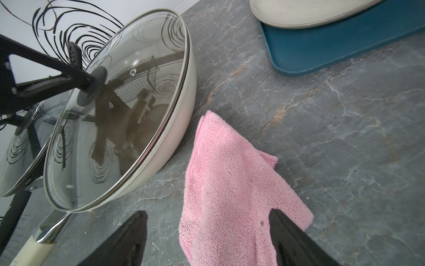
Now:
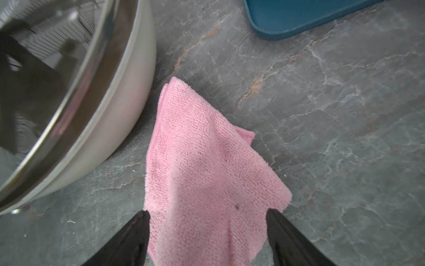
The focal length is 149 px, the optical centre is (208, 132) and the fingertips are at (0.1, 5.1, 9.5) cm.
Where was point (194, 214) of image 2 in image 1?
[225, 224]
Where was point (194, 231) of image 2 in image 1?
[224, 238]
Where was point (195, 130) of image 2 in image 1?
[225, 154]
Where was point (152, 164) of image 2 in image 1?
[190, 180]
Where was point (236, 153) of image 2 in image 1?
[261, 174]
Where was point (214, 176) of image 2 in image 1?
[241, 194]
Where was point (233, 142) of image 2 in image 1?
[258, 165]
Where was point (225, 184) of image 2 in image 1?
[251, 202]
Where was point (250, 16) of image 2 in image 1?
[272, 58]
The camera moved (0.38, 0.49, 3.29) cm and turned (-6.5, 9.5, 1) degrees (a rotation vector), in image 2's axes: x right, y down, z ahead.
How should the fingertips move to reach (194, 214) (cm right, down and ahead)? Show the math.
Same point in image 1: (225, 224)
Lens distortion: small, but non-square pixels can throw off triangulation
Depth by eye ≈ 11.9 cm
Right of the camera ≈ -1.1 cm
Down from the camera ≈ 6.1 cm
Offset = (right, down, depth) − fingertips = (-1.1, 6.1, 11.9) − (0.1, 5.1, 9.5) = (-1.2, 1.0, 2.4) cm
If I closed now, would that point be between the fingertips? no
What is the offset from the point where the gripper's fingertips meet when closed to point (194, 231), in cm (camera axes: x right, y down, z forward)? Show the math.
Same point in image 1: (224, 238)
Lens distortion: small
Corrected for the turn = (224, 238) rotated by (6.5, -9.5, -1) degrees = (201, 214)
Parallax in y = 214 − 231 = -17 px
Pixels from centre = 214 − 132 = 82 px
Depth = (focal length × move down − pixels from centre × move ahead) / parallax = (149 × 0.49 − 82 × 3.29) / (-17) = (73.01 − 269.78) / (-17) = -196.77 / (-17) = 11.6 cm
Right of the camera ≈ -1.1 cm
Down from the camera ≈ 7.2 cm
Offset = (right, down, depth) − fingertips = (-1.1, 7.2, 11.6) − (0.1, 5.1, 9.5) = (-1.2, 2.1, 2.1) cm
If I closed now, would that point be between the fingertips? no
